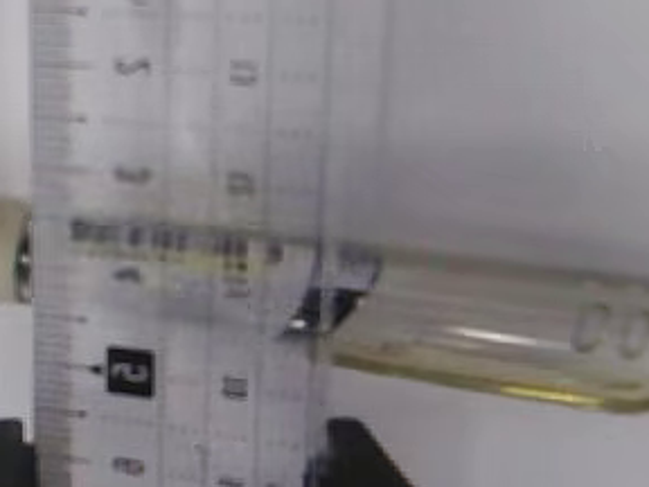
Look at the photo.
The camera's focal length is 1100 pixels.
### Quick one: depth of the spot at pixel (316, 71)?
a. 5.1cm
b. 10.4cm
b.

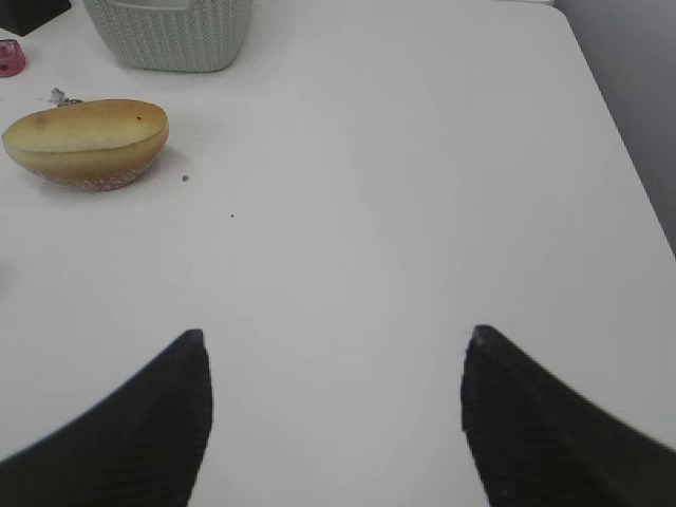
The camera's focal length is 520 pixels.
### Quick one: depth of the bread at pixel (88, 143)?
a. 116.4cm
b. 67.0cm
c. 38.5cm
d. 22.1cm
c.

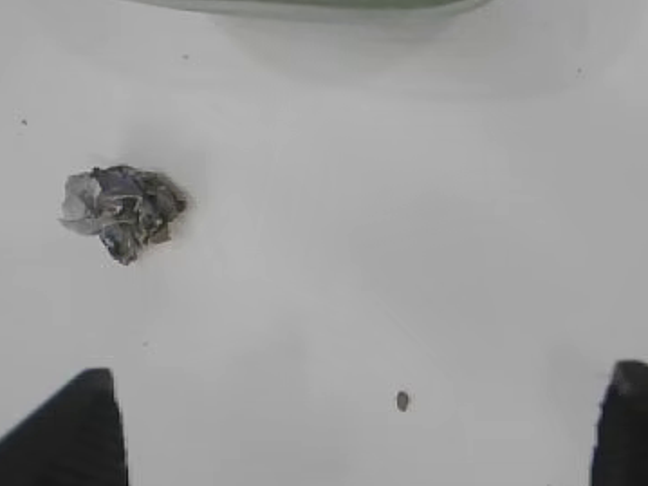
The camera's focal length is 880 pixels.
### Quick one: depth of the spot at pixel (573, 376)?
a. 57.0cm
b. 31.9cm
b.

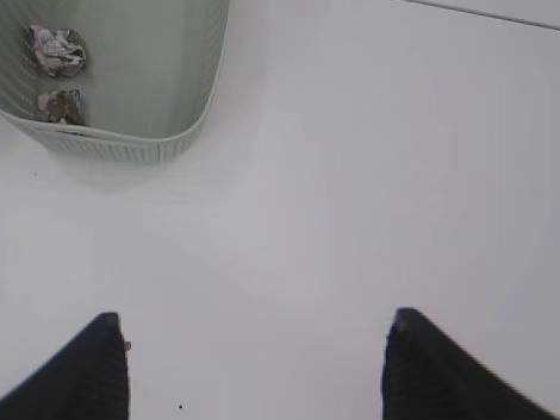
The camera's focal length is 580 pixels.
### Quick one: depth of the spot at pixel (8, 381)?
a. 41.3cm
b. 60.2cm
a.

